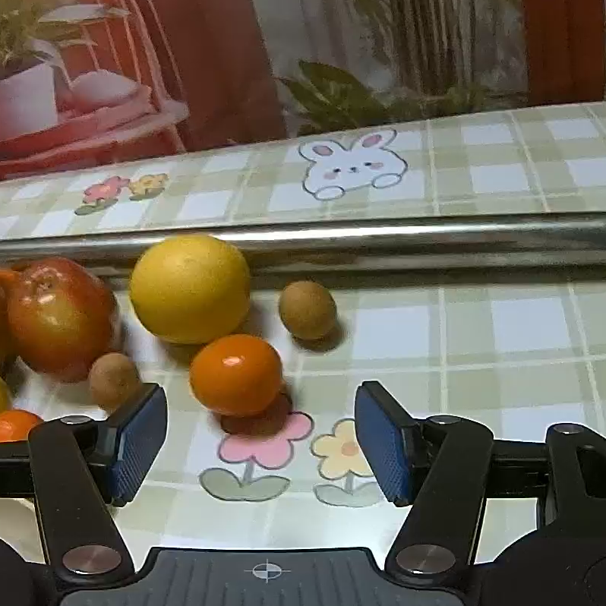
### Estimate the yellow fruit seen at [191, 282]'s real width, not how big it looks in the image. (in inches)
The yellow fruit seen at [191, 282] has a width of 2.3 inches.

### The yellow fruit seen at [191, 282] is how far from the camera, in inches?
The estimated depth of the yellow fruit seen at [191, 282] from the camera is 10.1 inches.

